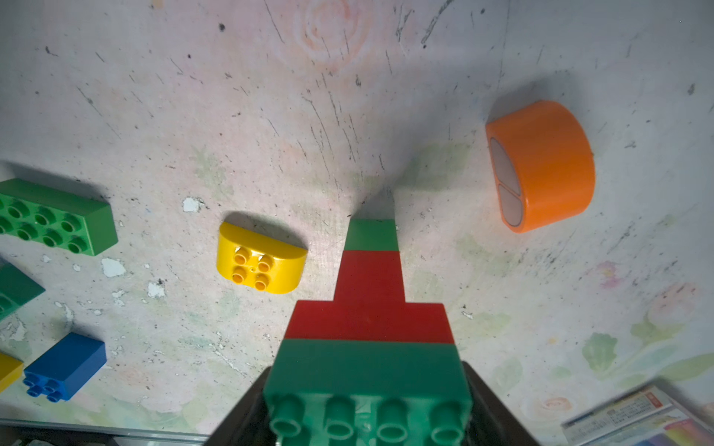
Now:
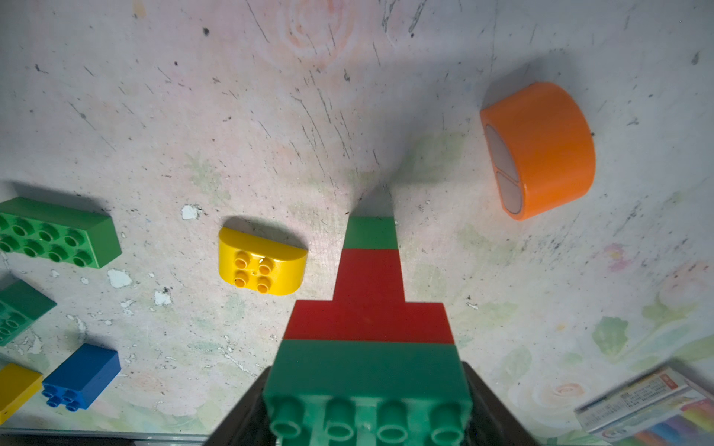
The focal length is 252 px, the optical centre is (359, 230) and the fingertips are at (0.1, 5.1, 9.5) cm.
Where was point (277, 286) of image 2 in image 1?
[275, 284]
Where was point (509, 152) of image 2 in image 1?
[512, 165]
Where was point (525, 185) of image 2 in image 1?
[527, 198]
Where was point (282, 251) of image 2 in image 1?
[282, 249]
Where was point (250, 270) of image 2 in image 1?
[249, 266]
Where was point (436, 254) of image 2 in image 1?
[434, 261]
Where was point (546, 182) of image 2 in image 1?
[547, 196]
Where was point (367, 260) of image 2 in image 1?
[370, 261]
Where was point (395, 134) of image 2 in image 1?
[402, 141]
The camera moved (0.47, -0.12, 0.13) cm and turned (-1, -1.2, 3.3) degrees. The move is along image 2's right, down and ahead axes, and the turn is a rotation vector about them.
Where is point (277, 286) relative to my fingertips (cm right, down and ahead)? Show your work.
In image 1: (275, 284)
Lens distortion: small
Without the rotation = (275, 284) rotated by (1, 1.2, -3.3) degrees = (284, 284)
Shift in x = 284 - 277 = 7 px, too small to triangulate
Depth ≈ 18.5 cm
Right of the camera ≈ -6.1 cm
Down from the camera ≈ 3.9 cm
From the fingertips = (right, down, depth) - fingertips = (-6.1, 3.9, 18.5) - (0.1, 5.1, 9.5) = (-6.2, -1.2, 9.0) cm
Between the fingers? no
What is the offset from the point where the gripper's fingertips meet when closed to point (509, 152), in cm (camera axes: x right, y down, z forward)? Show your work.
In image 1: (512, 165)
Lens distortion: small
Without the rotation = (512, 165) rotated by (1, 1.2, -3.3) degrees = (516, 150)
Shift in x = 516 - 509 = 7 px, too small to triangulate
Depth ≈ 12.4 cm
Right of the camera ≈ 7.3 cm
Down from the camera ≈ -3.6 cm
From the fingertips = (right, down, depth) - fingertips = (7.3, -3.6, 12.4) - (0.1, 5.1, 9.5) = (7.2, -8.7, 2.9) cm
Between the fingers? no
